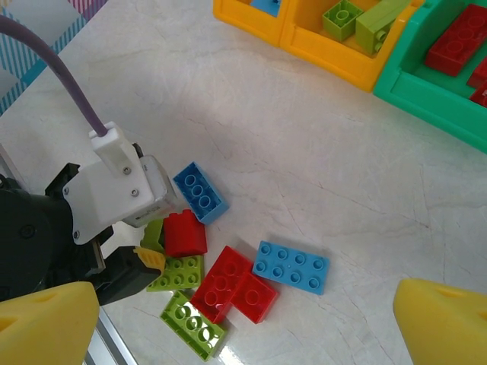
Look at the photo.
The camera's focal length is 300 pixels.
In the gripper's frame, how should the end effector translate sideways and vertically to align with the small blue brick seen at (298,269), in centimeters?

4.9 to the right; 11.0 down

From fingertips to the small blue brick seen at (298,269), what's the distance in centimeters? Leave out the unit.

17.9

